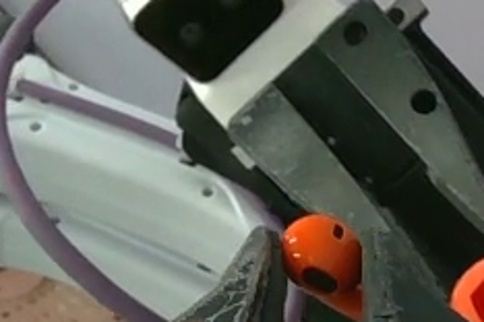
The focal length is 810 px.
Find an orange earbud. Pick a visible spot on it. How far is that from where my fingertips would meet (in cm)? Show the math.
Where the fingertips would meet: pixel (333, 246), depth ≈ 14.9 cm
Orange earbud: pixel (323, 252), depth ≈ 13.7 cm
Ahead = object depth - fingertip depth = 13.7 - 14.9 = -1.2 cm
Right of the fingertips ≈ -0.1 cm
Down from the fingertips ≈ 0.0 cm
Straight-line distance = sqrt(ahead^2 + right^2 + down^2) = sqrt((-1.2)^2 + (-0.1)^2 + 0.0^2) = 1.2 cm
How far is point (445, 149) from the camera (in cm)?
22.1
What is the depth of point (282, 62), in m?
0.27
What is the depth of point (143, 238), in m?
0.43
